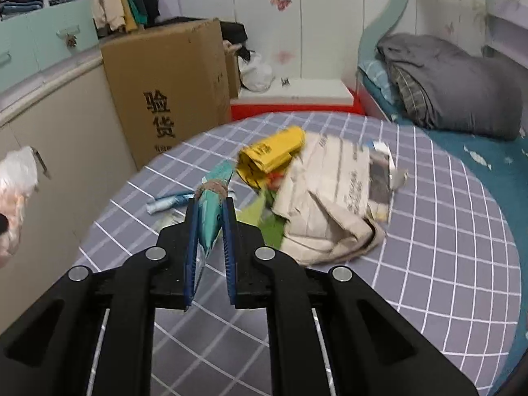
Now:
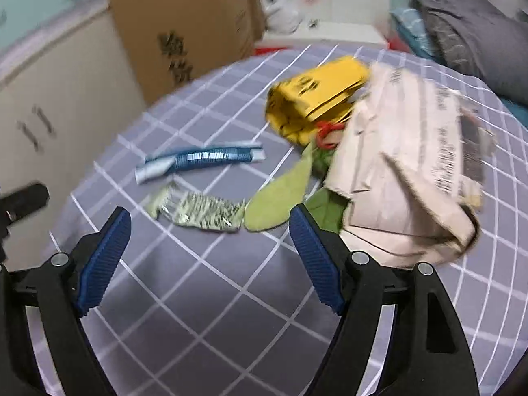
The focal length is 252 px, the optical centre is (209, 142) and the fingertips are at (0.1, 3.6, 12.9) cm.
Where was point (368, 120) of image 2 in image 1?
[299, 172]
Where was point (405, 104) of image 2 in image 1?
[327, 159]
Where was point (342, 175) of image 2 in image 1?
[282, 205]
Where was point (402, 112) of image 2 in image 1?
[324, 165]
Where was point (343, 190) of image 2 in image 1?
[283, 213]
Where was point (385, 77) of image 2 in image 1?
[314, 143]
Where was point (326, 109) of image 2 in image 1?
[277, 164]
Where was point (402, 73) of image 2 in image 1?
[327, 139]
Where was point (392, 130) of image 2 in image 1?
[315, 176]
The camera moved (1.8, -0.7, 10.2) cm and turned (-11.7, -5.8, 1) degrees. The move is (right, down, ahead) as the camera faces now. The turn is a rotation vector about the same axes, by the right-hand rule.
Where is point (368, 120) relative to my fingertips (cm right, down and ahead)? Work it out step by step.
In image 1: (299, 172)
Lens distortion: too large to triangulate
Depth: about 13.5 cm
Right of the camera: about 10.0 cm
Down from the camera: about -1.4 cm
Offset = (right, down, depth) - fingertips = (10.0, -1.4, 13.5) - (0.1, 3.6, 12.9) = (9.9, -5.0, 0.6) cm
Would closing now pinch that exact spot? no
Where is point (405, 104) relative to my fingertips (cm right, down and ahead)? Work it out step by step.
In image 1: (327, 159)
Lens distortion: too large to triangulate
Depth: about 12.9 cm
Right of the camera: about 13.2 cm
Down from the camera: about -2.5 cm
Offset = (right, down, depth) - fingertips = (13.2, -2.5, 12.9) - (0.1, 3.6, 12.9) = (13.1, -6.1, 0.0) cm
Would closing now pinch that exact spot? no
